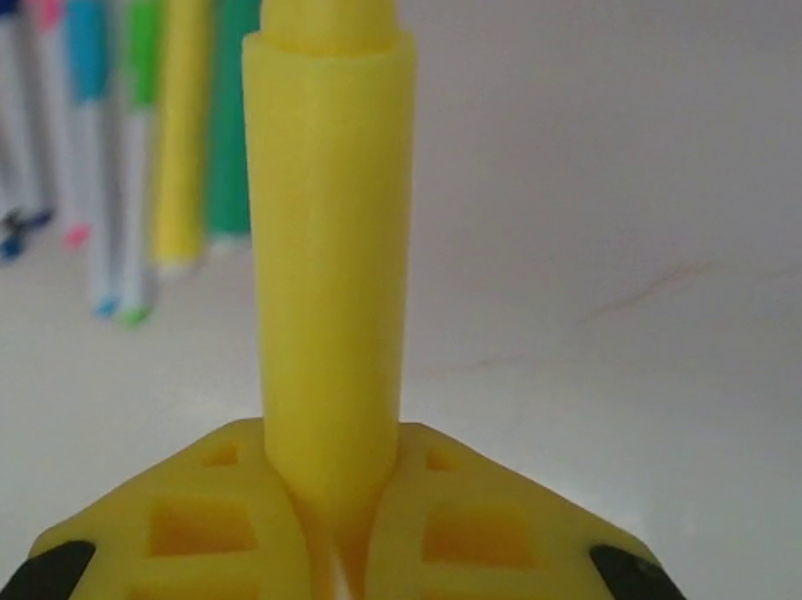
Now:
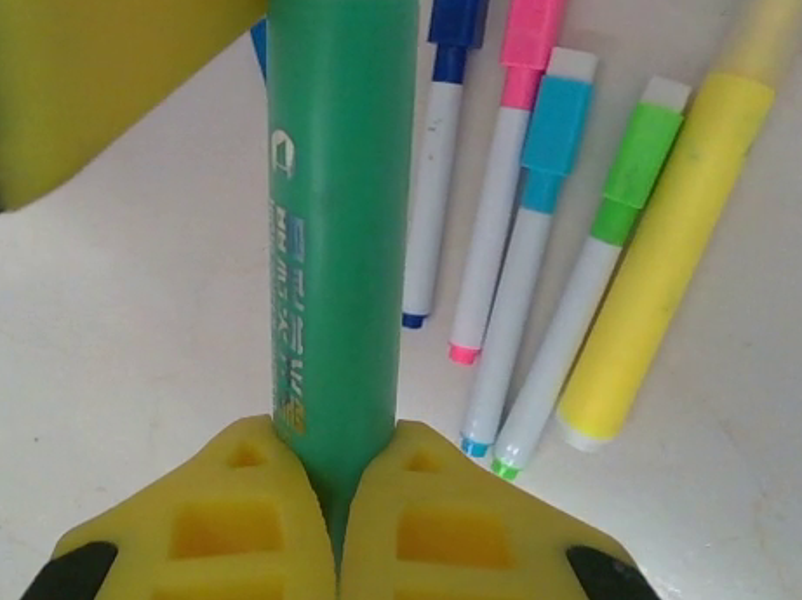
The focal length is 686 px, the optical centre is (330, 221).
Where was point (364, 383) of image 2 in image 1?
moved
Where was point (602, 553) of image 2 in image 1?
on the gripper
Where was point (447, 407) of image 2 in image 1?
[88, 286]
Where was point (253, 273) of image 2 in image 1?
out of view
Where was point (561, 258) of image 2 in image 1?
[125, 134]
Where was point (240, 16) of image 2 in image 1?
moved
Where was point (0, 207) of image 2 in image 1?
moved
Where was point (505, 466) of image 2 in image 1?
[127, 313]
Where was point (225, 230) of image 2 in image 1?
out of view
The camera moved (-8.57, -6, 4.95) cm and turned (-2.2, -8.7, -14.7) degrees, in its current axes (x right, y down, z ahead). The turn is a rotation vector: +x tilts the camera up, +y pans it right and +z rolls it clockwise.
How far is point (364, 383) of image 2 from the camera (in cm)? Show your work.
In image 1: it moved, so can't triangulate
Depth ≈ 7.8 cm
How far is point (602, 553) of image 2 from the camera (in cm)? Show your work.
In image 1: it moves with the camera, so can't triangulate
Depth ≈ 6.1 cm
